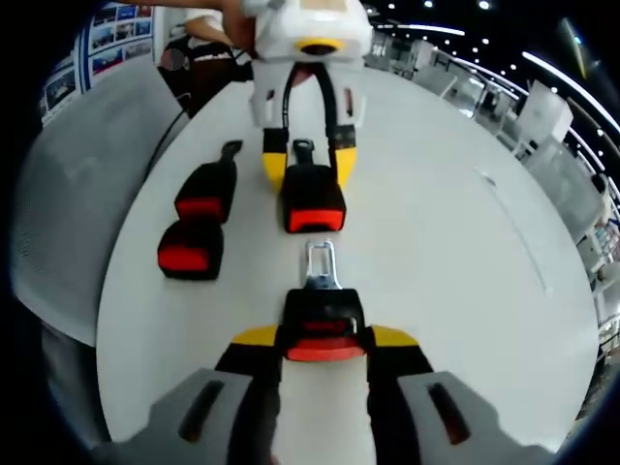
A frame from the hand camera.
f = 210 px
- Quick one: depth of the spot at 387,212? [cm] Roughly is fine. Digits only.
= 20
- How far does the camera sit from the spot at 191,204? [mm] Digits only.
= 148
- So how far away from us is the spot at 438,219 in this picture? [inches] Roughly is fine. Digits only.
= 8
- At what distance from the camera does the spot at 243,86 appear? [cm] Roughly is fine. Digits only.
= 48
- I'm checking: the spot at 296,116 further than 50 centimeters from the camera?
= No.
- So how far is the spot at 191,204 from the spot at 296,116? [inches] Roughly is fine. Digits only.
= 11
